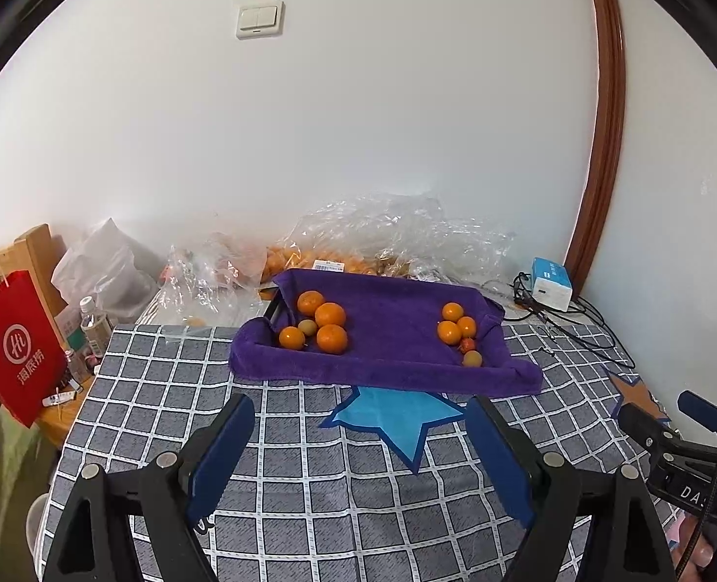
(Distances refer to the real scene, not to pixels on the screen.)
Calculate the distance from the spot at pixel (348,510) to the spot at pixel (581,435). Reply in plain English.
distance from the spot at pixel (348,510) to the spot at pixel (581,435) is roughly 29.8cm
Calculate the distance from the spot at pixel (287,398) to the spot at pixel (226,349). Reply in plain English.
distance from the spot at pixel (287,398) to the spot at pixel (226,349) is roughly 11.6cm
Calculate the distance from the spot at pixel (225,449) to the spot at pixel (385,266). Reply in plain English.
distance from the spot at pixel (225,449) to the spot at pixel (385,266) is roughly 49.6cm
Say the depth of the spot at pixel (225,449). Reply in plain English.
The spot at pixel (225,449) is at a depth of 7.8cm.
